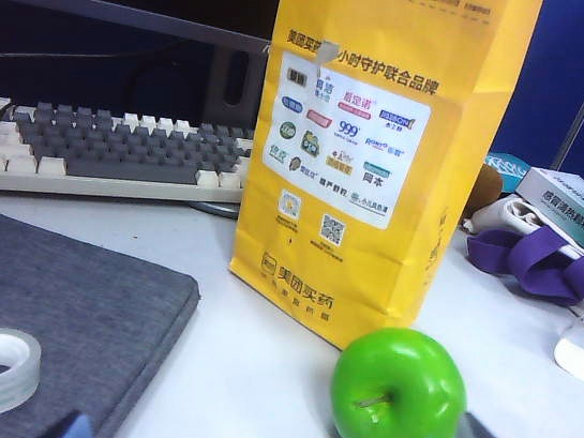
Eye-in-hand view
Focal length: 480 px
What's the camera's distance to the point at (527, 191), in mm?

601 mm

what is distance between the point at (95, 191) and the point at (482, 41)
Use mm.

369 mm

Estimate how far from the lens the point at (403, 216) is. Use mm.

318 mm

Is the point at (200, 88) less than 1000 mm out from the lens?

yes

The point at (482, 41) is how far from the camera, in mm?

263 mm

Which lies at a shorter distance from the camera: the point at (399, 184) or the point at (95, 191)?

the point at (399, 184)

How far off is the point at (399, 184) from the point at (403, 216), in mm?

22 mm

